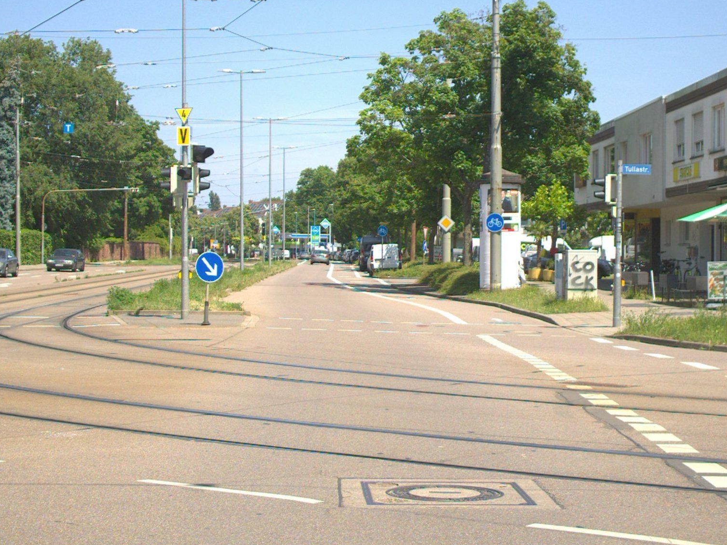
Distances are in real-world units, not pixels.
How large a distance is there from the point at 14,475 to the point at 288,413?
4.67m

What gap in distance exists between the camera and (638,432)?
1355cm

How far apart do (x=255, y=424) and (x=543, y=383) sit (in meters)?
5.61

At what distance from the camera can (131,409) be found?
14.9m

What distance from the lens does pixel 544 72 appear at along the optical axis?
193 ft

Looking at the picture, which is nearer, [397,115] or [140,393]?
[140,393]

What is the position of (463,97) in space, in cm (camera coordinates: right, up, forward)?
(363, 634, 5976)

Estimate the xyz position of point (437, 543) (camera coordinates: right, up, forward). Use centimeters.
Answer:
(36, -132, 807)

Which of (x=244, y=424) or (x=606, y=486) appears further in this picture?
(x=244, y=424)

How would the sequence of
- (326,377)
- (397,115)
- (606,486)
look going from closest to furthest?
(606,486) < (326,377) < (397,115)

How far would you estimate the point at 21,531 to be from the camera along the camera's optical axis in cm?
822

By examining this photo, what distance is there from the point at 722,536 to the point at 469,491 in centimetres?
198

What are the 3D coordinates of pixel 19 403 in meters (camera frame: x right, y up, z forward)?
(-3.20, -1.22, 15.33)

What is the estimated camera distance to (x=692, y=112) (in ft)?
188

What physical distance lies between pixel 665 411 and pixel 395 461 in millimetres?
4739

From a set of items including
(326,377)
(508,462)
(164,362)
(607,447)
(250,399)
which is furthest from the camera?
(164,362)

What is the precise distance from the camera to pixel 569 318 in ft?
124

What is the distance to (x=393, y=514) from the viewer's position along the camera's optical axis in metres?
9.01

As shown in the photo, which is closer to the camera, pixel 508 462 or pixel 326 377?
pixel 508 462

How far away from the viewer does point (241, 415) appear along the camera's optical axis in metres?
14.5

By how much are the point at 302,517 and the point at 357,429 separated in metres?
4.79

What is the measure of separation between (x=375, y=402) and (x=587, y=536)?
756cm

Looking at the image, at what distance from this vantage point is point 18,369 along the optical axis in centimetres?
1983
